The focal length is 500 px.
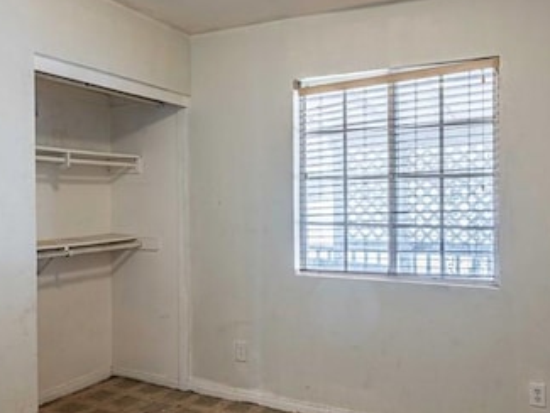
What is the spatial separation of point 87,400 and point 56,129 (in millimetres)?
1841

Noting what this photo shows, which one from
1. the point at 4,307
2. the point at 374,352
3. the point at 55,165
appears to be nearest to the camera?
the point at 4,307

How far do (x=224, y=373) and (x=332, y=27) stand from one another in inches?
92.3

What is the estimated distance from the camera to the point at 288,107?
125 inches

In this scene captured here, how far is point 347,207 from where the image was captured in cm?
303

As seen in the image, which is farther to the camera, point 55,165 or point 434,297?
point 55,165

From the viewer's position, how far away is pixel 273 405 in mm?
3206

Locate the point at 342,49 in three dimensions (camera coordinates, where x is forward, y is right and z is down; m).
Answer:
(2.98, 0.41, -0.94)

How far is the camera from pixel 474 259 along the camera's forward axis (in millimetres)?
2648

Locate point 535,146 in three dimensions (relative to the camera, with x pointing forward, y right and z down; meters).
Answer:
(2.45, 1.31, -0.30)

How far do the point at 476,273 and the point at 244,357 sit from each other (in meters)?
1.59

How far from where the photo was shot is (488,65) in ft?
8.47

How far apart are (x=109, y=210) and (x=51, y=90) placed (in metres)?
0.94

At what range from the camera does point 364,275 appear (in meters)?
2.97

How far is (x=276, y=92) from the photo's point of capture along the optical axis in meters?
3.20

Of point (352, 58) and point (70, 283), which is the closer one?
point (352, 58)

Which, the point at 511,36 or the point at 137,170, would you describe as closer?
the point at 511,36

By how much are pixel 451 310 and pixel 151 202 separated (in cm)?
217

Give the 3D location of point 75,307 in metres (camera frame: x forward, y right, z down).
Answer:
(3.64, -1.41, 0.72)

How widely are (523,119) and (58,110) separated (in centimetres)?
295

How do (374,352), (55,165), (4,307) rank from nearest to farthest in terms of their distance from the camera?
(4,307) → (374,352) → (55,165)

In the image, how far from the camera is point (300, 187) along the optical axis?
3179 mm

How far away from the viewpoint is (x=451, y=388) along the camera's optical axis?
8.76 ft
